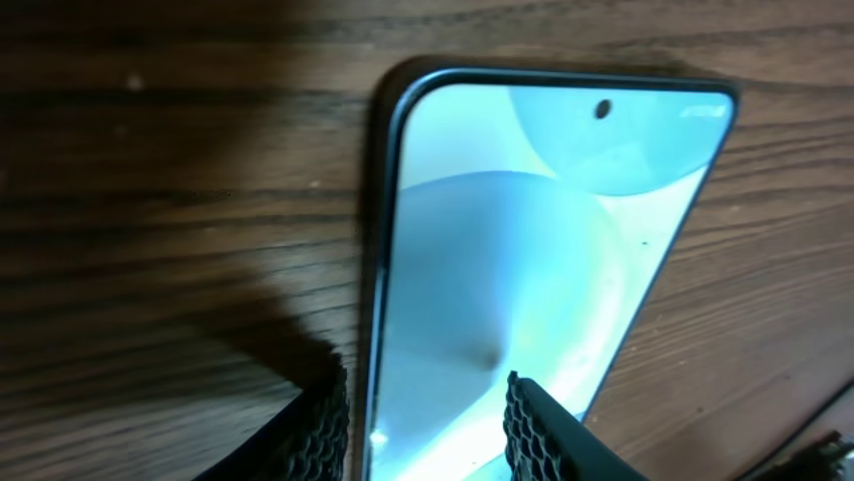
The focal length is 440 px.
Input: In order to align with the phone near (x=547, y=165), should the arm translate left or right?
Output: Right.
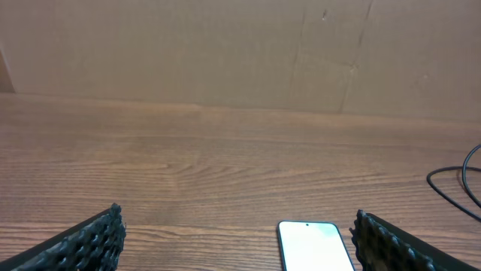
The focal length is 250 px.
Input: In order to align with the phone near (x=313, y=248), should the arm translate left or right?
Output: Right.
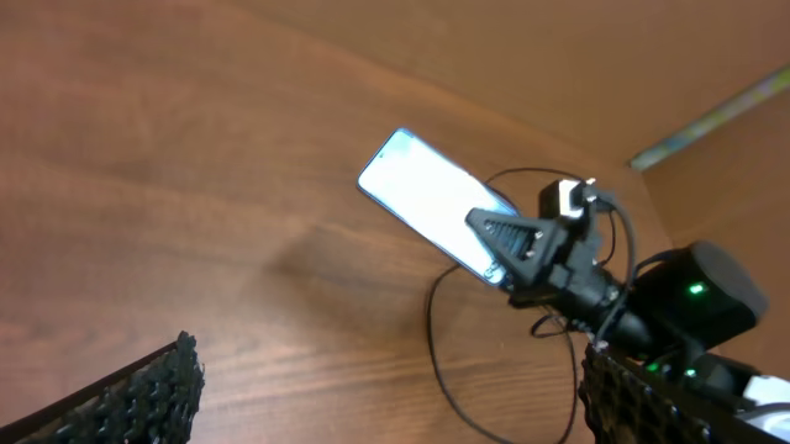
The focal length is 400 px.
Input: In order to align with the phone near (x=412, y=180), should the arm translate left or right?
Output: Right.
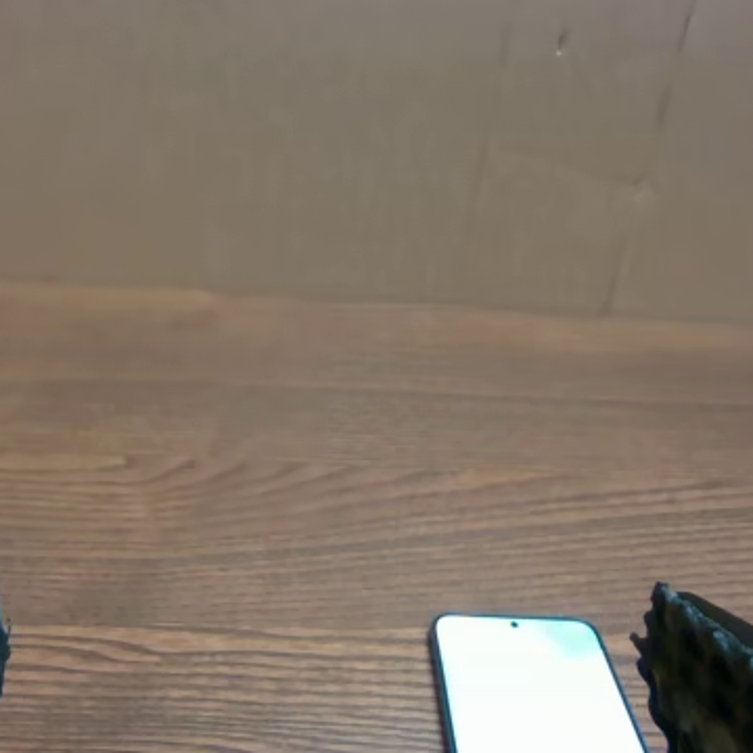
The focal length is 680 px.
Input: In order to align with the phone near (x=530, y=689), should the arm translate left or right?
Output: Right.
